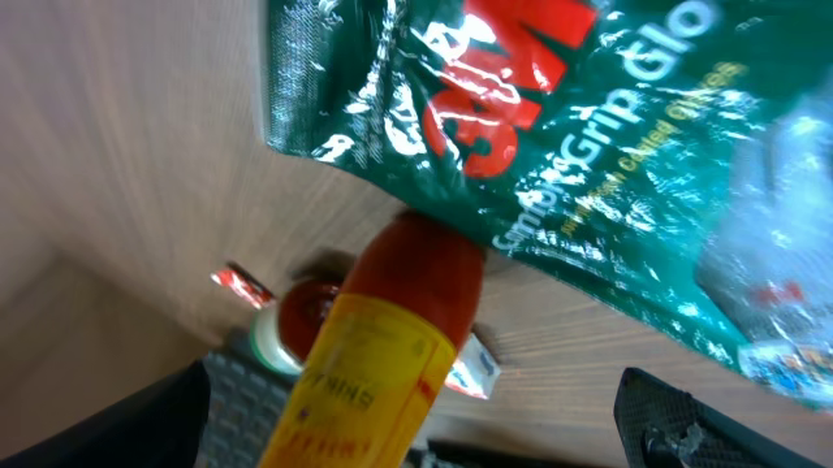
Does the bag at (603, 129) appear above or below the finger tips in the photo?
above
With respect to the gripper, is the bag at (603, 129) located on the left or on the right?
right
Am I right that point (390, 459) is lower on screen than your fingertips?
yes
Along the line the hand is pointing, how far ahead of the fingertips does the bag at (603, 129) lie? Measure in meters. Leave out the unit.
0.037
